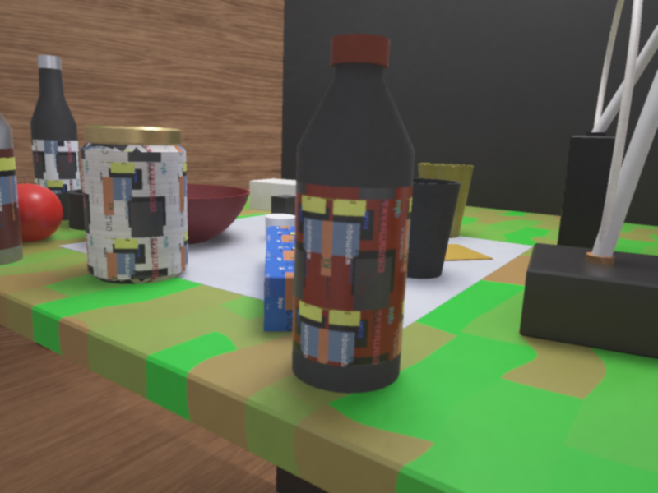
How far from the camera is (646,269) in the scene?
0.360 meters

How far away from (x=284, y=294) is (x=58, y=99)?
57.8cm

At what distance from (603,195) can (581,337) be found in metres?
0.305

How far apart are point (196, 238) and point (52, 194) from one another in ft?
0.573

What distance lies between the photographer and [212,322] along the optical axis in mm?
363

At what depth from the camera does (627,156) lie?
0.376 m

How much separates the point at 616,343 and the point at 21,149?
270.2 cm

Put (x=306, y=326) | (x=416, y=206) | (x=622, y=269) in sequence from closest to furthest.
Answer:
(x=306, y=326) → (x=622, y=269) → (x=416, y=206)

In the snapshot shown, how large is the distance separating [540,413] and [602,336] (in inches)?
4.44

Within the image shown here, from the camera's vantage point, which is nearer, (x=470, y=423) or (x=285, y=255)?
(x=470, y=423)

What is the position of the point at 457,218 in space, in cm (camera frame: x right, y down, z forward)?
(18.0, -4.0, 71.6)

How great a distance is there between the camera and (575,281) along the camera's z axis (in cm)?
33.7

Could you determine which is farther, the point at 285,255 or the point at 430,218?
the point at 430,218

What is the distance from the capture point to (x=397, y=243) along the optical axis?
26.2 cm

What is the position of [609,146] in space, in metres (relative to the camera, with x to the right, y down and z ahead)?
(0.314, -0.112, 0.572)

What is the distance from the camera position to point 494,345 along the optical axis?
0.340 metres

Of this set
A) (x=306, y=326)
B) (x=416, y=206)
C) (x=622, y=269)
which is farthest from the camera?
(x=416, y=206)

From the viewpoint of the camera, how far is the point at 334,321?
0.261 m

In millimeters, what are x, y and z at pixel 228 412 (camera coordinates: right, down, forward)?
(-53, 86, 267)

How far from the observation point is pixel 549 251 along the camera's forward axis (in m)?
0.411

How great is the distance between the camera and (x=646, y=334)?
0.326 metres
